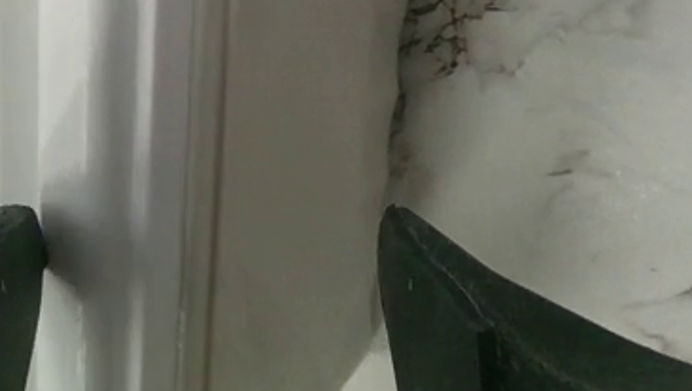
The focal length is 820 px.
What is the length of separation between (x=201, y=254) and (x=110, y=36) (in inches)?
1.73

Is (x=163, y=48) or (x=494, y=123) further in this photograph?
(x=494, y=123)

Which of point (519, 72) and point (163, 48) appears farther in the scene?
point (519, 72)

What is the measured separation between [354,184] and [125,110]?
0.396 feet

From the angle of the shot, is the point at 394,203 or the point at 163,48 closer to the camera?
the point at 163,48

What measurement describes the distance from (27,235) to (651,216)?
188mm

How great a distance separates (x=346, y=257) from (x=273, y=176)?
7.9cm

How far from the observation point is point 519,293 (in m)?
0.105

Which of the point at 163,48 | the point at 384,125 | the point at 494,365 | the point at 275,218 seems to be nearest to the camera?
the point at 494,365

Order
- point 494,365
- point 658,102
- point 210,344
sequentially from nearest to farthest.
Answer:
point 494,365
point 210,344
point 658,102

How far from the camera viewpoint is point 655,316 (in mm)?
263

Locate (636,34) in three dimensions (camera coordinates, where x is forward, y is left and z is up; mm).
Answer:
(245, -83, 47)

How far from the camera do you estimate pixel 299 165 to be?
0.640ft

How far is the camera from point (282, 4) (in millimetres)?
166

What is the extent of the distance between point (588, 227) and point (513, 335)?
0.183 meters

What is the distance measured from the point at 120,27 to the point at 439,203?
0.571ft

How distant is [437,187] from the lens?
28.6cm

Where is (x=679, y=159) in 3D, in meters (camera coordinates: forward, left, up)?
(0.248, -0.094, 0.011)

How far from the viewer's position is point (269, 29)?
0.162 metres

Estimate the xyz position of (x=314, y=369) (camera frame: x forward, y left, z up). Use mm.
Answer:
(243, 10, -50)

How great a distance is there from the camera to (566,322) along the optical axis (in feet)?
0.315

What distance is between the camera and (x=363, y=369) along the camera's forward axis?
318mm

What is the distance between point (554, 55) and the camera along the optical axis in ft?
0.843
